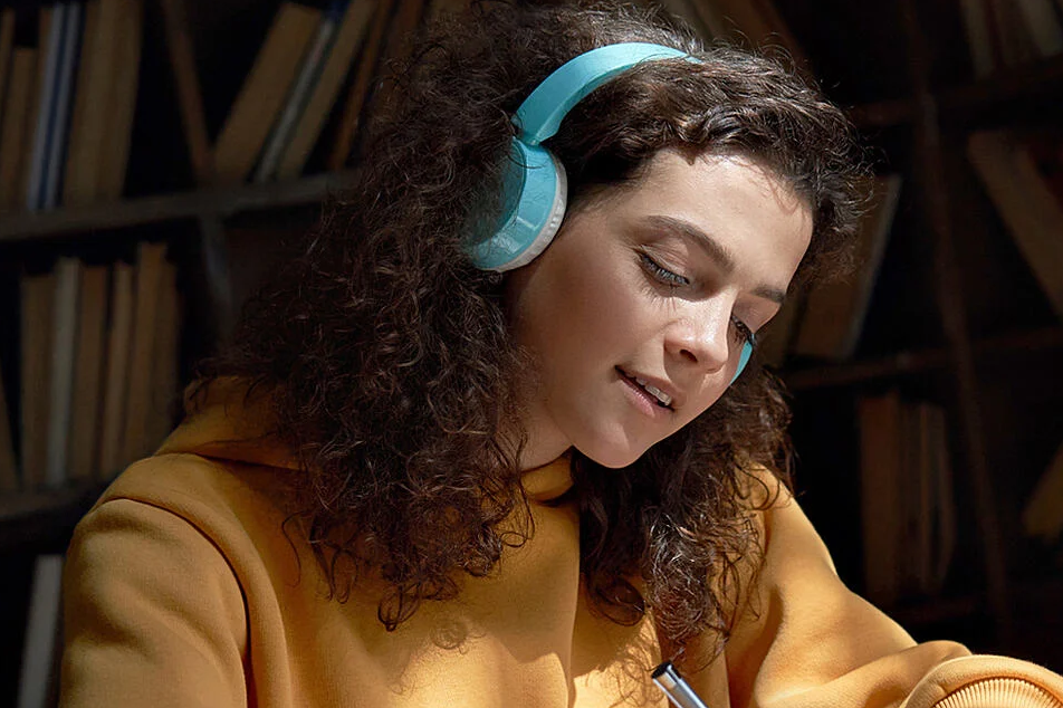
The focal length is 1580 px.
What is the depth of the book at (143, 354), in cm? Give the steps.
Endpoints: (155, 243), (139, 458)
Physical size ~ 35.3 cm
Apparent size = sqrt((155 - 139)**2 + (458 - 243)**2) = 216 px
Distance = focal length * physical size / apparent size = 1580 * 35.3 / 216 = 258.2 cm
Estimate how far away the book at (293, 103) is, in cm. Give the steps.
Endpoints: (343, 2), (261, 182)
Physical size ~ 33.6 cm
Apparent size = sqrt((343 - 261)**2 + (182 - 2)**2) = 198 px
Distance = focal length * physical size / apparent size = 1580 * 33.6 / 198 = 268.1 cm
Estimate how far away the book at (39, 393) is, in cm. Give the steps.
Endpoints: (38, 274), (28, 486)
Physical size ~ 34.2 cm
Apparent size = sqrt((38 - 28)**2 + (486 - 274)**2) = 212 px
Distance = focal length * physical size / apparent size = 1580 * 34.2 / 212 = 254.9 cm
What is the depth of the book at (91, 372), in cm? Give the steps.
Endpoints: (95, 265), (83, 478)
Physical size ~ 34.7 cm
Apparent size = sqrt((95 - 83)**2 + (478 - 265)**2) = 213 px
Distance = focal length * physical size / apparent size = 1580 * 34.7 / 213 = 257.4 cm
